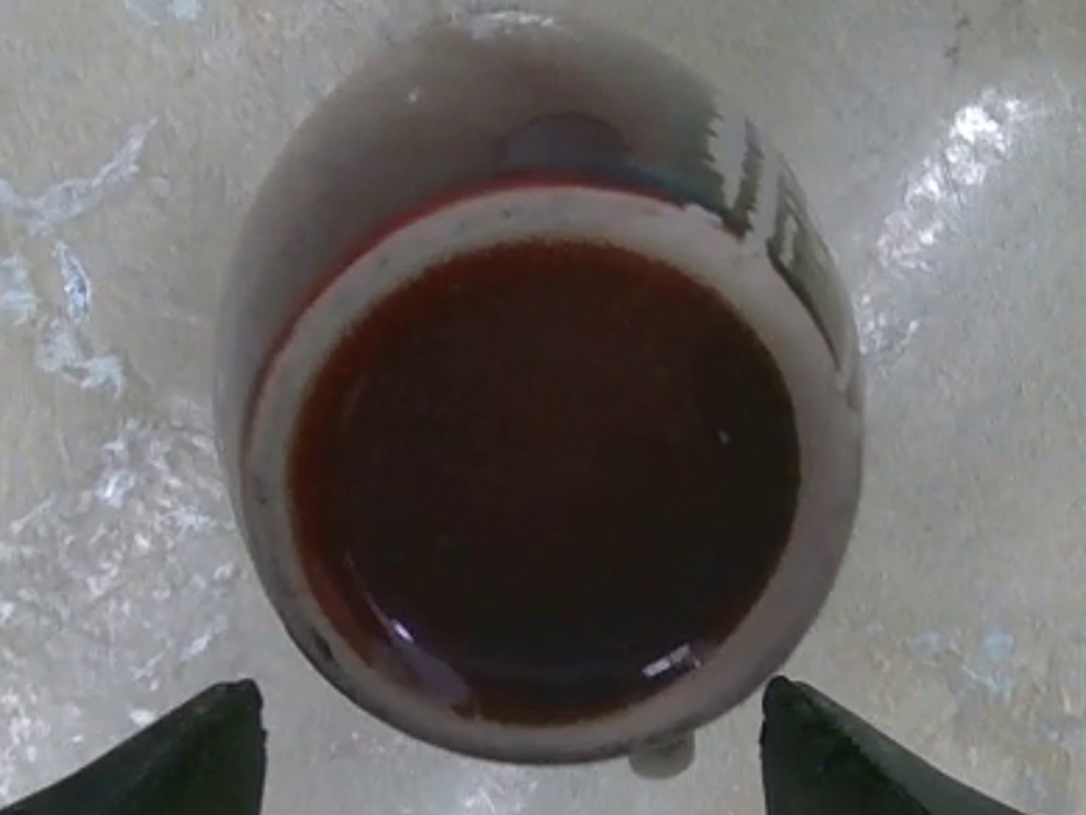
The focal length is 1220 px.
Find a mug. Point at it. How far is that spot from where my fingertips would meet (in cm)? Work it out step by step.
Where the fingertips would meet: pixel (501, 778), depth ≈ 14.8 cm
Mug: pixel (540, 297), depth ≈ 7.6 cm
Forward = object depth − fingertip depth = 7.6 − 14.8 = -7.2 cm
Right of the fingertips ≈ 0.3 cm
Down from the fingertips ≈ -4.3 cm
Total distance = √(forward² + right² + down²) = √((-7.2)² + 0.3² + (-4.3)²) = 8.4 cm
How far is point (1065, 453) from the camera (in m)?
0.172
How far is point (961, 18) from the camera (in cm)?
15.0
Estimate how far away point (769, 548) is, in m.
0.082
